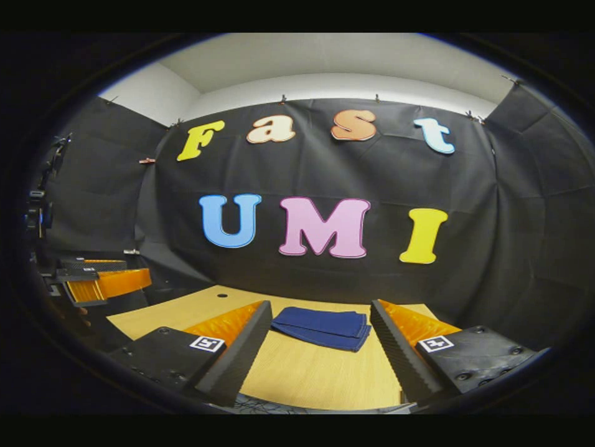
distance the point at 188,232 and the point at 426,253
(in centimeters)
118.3 cm.

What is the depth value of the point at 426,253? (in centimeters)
62.4 cm.

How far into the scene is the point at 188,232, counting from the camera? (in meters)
0.923 m.

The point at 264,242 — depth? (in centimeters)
80.9 cm.

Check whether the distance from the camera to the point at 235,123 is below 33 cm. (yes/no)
No.

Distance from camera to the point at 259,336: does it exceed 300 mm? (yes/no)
No.

